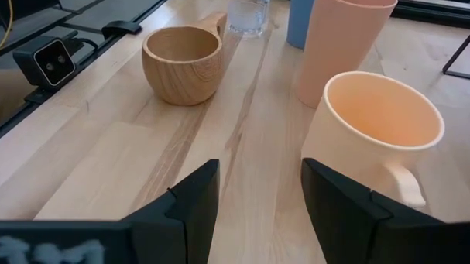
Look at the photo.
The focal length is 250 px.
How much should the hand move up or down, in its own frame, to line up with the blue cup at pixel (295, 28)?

6cm up.

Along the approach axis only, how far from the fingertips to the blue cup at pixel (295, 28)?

Approx. 34cm.

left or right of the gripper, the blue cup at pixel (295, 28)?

Right.

